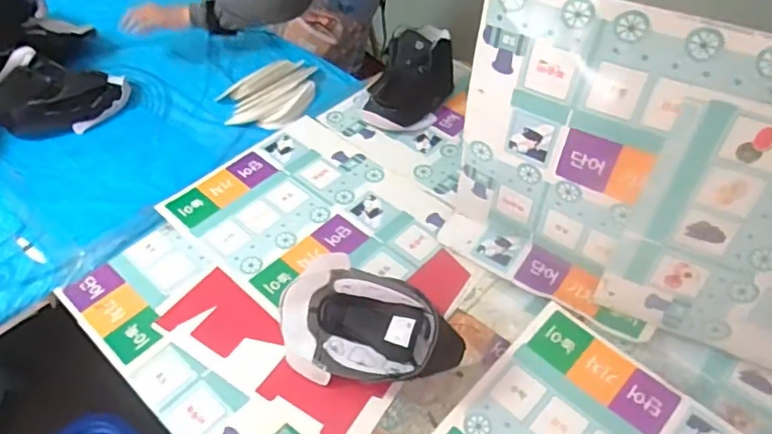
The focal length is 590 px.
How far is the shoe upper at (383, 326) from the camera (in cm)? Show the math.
Opposite edges: (282, 339), (464, 340)
Real size ≈ 27.2 cm
Apparent size = √((464 - 282)² + (340 - 339)²) = 182 px
Depth = focal length × real size / apparent size = 590 × 27.2 / 182 = 88.2 cm
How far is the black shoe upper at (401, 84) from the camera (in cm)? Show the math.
Opposite edges: (436, 27), (391, 131)
Real size ≈ 25.1 cm
Apparent size = √((436 - 391)² + (131 - 27)²) = 113 px
Depth = focal length × real size / apparent size = 590 × 25.1 / 113 = 131.1 cm
